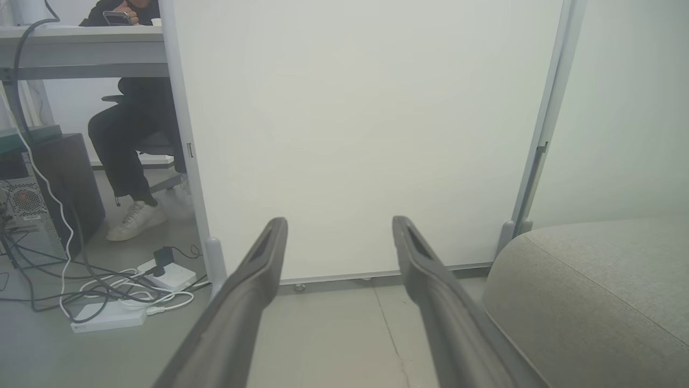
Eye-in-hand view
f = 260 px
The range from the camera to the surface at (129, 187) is 118.0 cm.
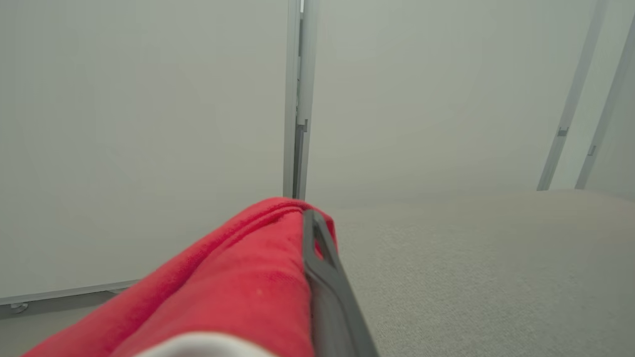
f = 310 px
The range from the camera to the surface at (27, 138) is 58.9 cm.
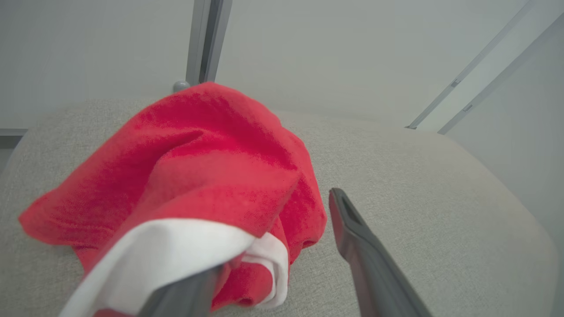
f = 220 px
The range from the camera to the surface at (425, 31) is 73.7 cm.
